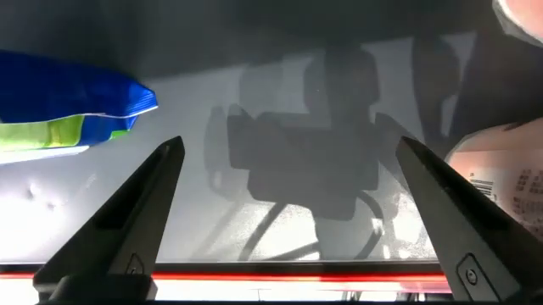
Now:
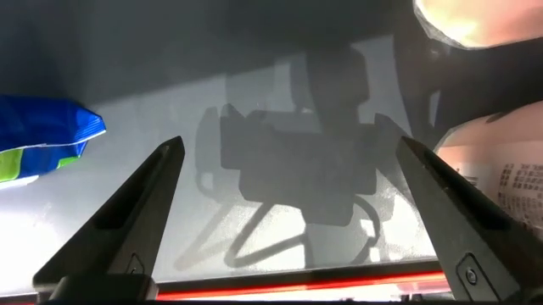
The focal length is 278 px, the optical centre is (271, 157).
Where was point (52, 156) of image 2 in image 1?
[107, 127]
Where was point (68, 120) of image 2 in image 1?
[121, 93]
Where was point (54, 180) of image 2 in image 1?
[103, 151]
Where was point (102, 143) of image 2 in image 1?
[149, 120]
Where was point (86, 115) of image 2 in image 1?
[139, 90]
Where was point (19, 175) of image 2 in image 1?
[78, 142]
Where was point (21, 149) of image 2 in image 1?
[82, 116]
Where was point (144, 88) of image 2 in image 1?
[200, 67]
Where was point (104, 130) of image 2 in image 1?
[156, 105]
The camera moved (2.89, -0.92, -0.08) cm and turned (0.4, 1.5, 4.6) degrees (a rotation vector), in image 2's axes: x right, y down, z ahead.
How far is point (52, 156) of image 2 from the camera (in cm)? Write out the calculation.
In image 1: (107, 127)
Lens distortion: small
Without the rotation = (107, 127) rotated by (-0.4, -1.5, -4.6) degrees = (95, 142)
Parallax in x = 95 - 52 = 43 px
Pixels from centre = 95 - 271 = -176 px
Depth = (focal length × move right - pixels from centre × move ahead) / parallax = (278 × 2.89 - (-176) × (-0.08)) / 43 = (803.42 - 14.08) / 43 = 789.34 / 43 = 18.4 cm
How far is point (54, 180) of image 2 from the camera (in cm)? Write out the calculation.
In image 1: (103, 151)
Lens distortion: small
Without the rotation = (103, 151) rotated by (-0.4, -1.5, -4.6) degrees = (93, 167)
Parallax in x = 93 - 54 = 39 px
Pixels from centre = 93 - 271 = -178 px
Depth = (focal length × move right - pixels from centre × move ahead) / parallax = (278 × 2.89 - (-178) × (-0.08)) / 39 = (803.42 - 14.24) / 39 = 789.18 / 39 = 20.2 cm
